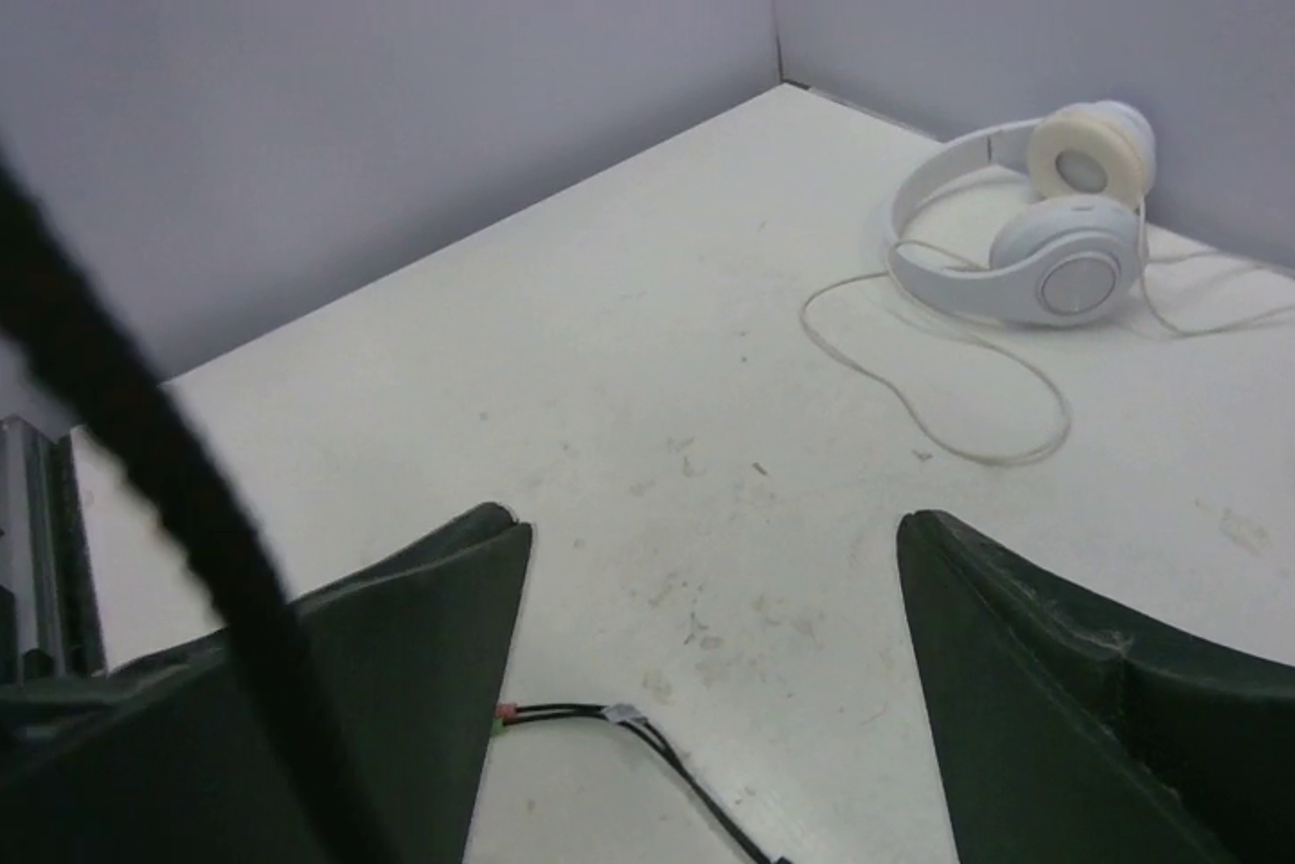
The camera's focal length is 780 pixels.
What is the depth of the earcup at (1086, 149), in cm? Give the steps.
Physical size ≈ 8.4 cm
Endpoints: (1029, 143), (1154, 158)
Size in the image = √((1154 - 1029)² + (158 - 143)²) = 126 px
Distance from the camera = focal length × physical size / size in the image = 780 × 8.4 / 126 = 52.0 cm
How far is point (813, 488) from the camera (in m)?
0.438
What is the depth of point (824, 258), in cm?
58.9
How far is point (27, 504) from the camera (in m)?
0.519
